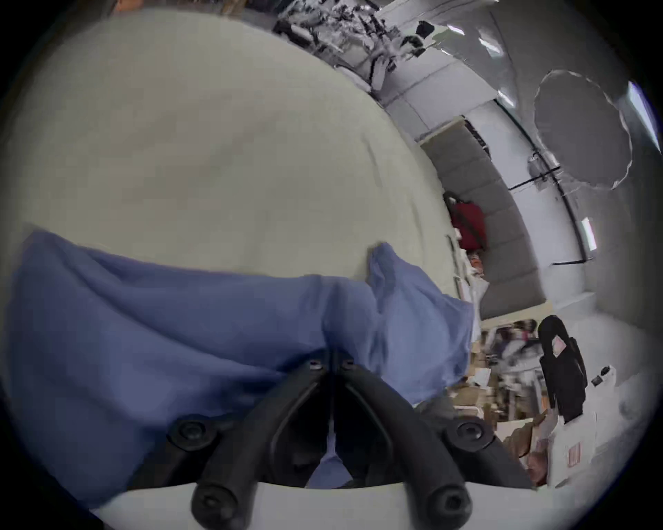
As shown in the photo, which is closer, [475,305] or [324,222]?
[324,222]

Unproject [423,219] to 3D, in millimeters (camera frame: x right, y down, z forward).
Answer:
(213, -106, 417)

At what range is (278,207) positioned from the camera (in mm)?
141

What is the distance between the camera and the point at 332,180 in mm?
202

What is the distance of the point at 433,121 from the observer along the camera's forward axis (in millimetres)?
1964

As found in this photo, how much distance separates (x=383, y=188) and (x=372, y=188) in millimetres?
42

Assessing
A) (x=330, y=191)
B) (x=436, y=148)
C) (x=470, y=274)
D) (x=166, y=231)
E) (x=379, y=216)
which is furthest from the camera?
(x=436, y=148)

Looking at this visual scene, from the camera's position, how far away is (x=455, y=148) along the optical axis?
2.847 feet

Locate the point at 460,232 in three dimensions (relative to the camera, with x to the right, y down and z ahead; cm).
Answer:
(55.5, -14.4, 72.5)

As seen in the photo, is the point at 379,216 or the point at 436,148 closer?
the point at 379,216

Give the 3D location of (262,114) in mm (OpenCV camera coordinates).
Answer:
(-75, -165, 163)

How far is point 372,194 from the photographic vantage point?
26.1cm

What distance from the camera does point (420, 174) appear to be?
1.981 ft

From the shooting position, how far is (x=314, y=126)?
8.73 inches

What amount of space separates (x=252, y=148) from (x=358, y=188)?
0.466 feet

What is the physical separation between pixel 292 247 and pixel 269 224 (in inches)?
0.92

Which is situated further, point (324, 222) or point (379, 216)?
point (379, 216)

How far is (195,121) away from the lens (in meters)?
0.107

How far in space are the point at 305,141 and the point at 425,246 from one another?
293 millimetres

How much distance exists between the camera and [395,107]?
2354 mm

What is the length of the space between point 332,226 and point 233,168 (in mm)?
97

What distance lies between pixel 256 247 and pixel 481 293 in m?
0.987

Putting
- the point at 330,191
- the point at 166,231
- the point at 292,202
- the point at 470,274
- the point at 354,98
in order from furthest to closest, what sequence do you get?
the point at 470,274 → the point at 354,98 → the point at 330,191 → the point at 292,202 → the point at 166,231
